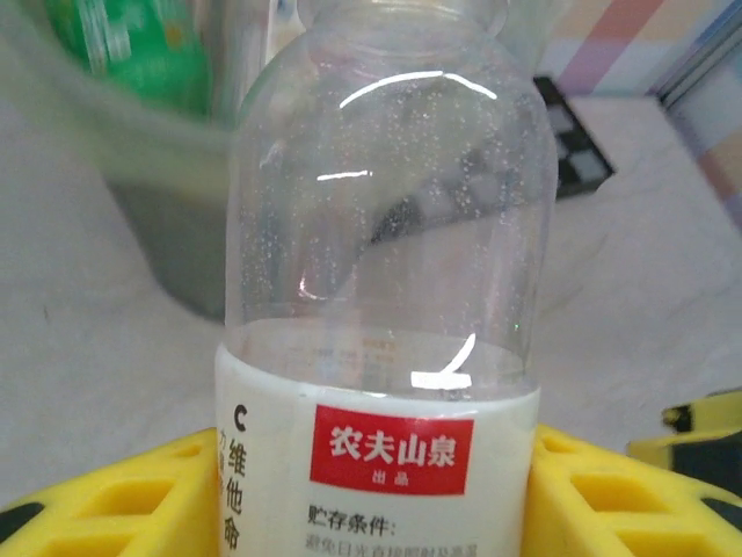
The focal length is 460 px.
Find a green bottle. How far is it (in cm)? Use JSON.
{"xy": [140, 45], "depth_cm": 20.1}
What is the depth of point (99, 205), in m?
0.455
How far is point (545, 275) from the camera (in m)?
0.547
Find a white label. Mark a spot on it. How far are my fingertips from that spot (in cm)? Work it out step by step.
Where the fingertips would meet: at (368, 452), depth ≈ 9.3 cm
White label: at (341, 472), depth ≈ 5.8 cm
Ahead = object depth - fingertip depth = 5.8 - 9.3 = -3.5 cm
Right of the fingertips ≈ -0.4 cm
Down from the fingertips ≈ -1.0 cm
Distance = √(ahead² + right² + down²) = √((-3.5)² + (-0.4)² + (-1.0)²) = 3.7 cm
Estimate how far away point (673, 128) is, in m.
0.741
